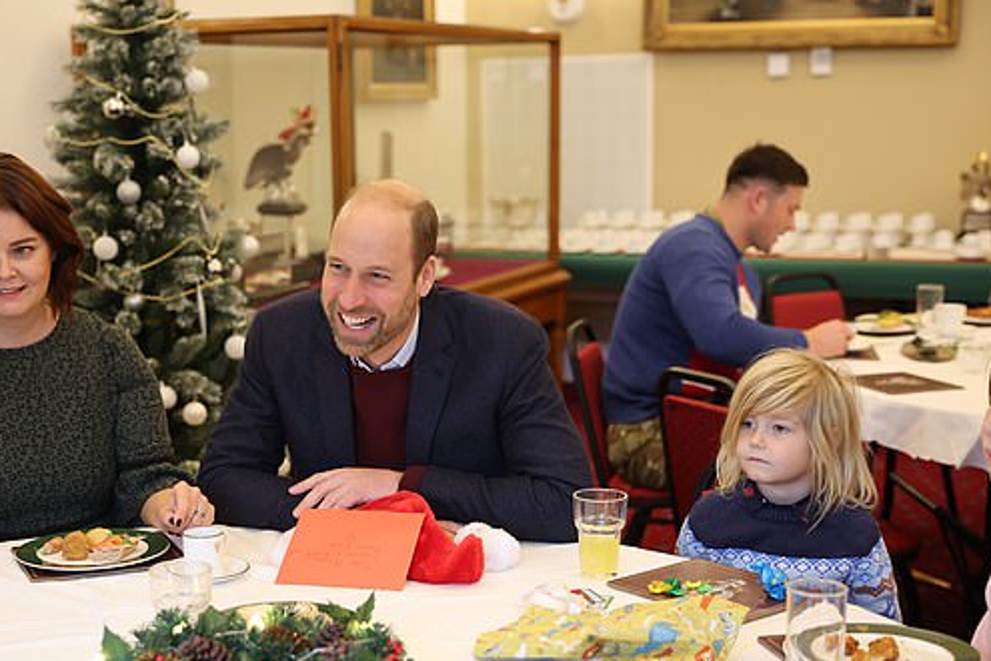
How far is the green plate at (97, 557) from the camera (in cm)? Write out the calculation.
Edge pixels: (16, 561), (171, 540)
True span: about 27.8 cm
Span in the image = sqrt((171 - 16)^2 + (561 - 540)^2) = 156 px
Focal length: about 1490 px
Depth = focal length * true span / span in the image = 1490 * 27.8 / 156 = 265.5 cm
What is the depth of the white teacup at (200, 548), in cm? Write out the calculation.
Edge pixels: (214, 525), (214, 571)
True span: about 7.6 cm
Span in the image = 571 - 525 = 46 px
Depth = focal length * true span / span in the image = 1490 * 7.6 / 46 = 246.2 cm
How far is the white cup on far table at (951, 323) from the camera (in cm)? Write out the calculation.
Edge pixels: (948, 302), (948, 343)
True span: about 14.1 cm
Span in the image = 343 - 302 = 41 px
Depth = focal length * true span / span in the image = 1490 * 14.1 / 41 = 512.4 cm
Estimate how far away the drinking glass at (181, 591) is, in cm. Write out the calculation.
Edge pixels: (149, 588), (213, 588)
True span: about 9.5 cm
Span in the image = 213 - 149 = 64 px
Depth = focal length * true span / span in the image = 1490 * 9.5 / 64 = 221.2 cm
